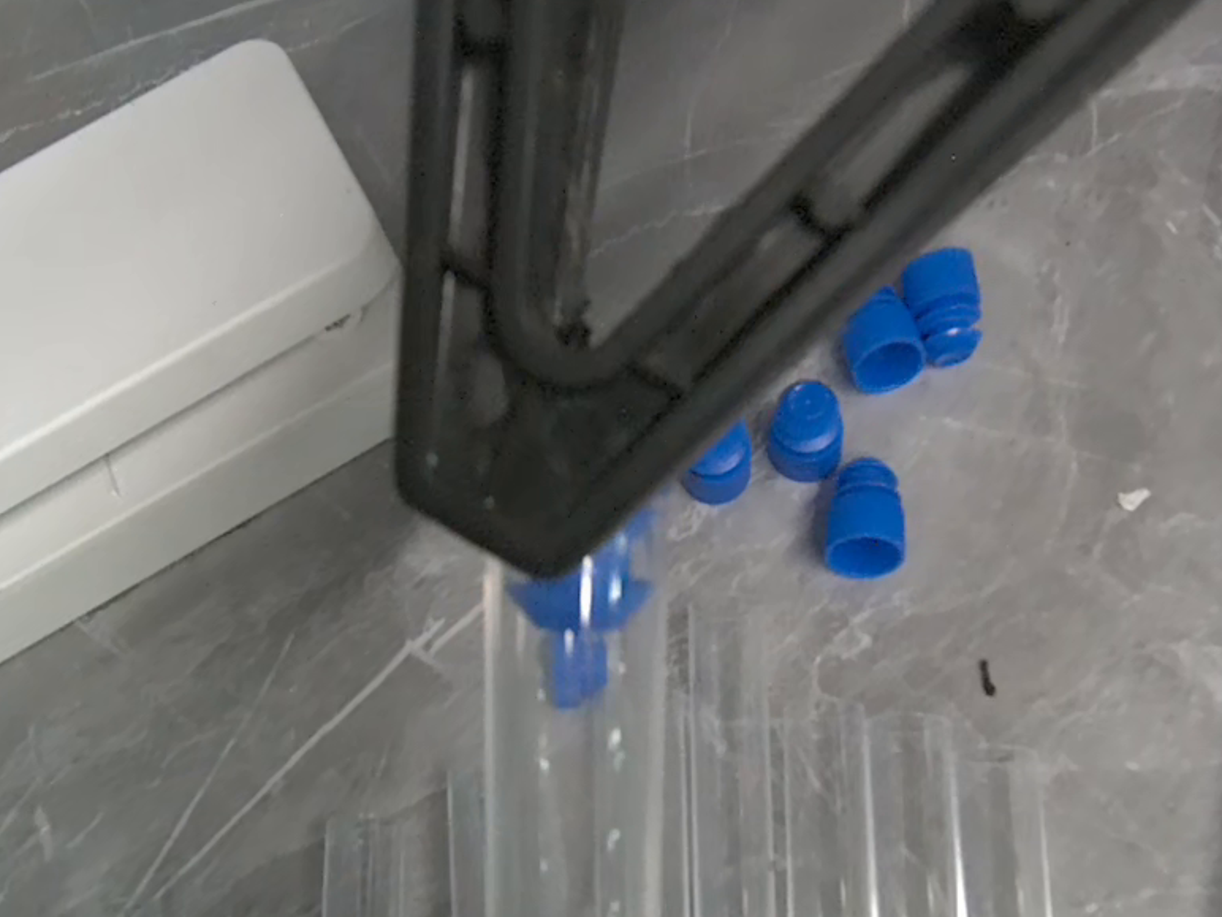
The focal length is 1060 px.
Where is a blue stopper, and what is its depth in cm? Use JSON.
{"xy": [868, 506], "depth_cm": 20.9}
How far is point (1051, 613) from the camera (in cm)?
20.9
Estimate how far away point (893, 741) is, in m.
0.205
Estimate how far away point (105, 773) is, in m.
0.229
